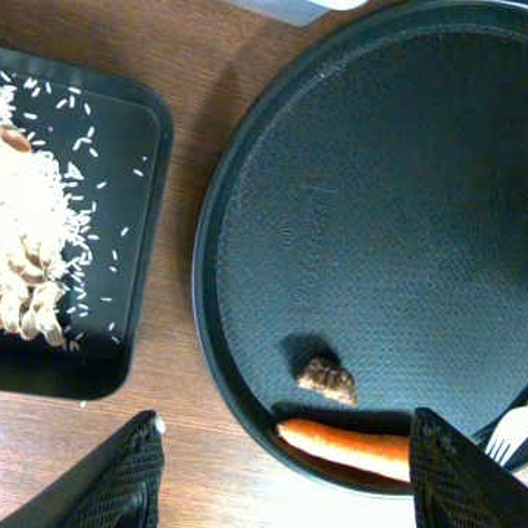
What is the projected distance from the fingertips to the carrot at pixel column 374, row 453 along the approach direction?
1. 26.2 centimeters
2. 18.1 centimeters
2. 18.1 centimeters
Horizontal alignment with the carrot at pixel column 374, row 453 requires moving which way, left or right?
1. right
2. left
1. right
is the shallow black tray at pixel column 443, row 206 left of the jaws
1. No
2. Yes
1. No
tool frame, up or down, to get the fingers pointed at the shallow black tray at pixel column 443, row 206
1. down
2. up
1. down
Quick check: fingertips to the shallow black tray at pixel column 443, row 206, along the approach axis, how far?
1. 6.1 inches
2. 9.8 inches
2. 9.8 inches
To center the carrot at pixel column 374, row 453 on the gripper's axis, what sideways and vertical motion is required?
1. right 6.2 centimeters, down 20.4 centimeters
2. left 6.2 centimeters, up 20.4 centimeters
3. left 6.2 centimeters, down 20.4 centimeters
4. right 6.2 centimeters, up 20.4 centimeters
1. right 6.2 centimeters, down 20.4 centimeters
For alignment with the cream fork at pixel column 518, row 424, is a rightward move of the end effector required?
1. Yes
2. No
1. Yes
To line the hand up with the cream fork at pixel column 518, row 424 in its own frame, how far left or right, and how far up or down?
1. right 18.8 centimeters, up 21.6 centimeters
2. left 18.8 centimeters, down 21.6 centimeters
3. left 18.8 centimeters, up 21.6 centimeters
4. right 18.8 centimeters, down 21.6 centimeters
4. right 18.8 centimeters, down 21.6 centimeters
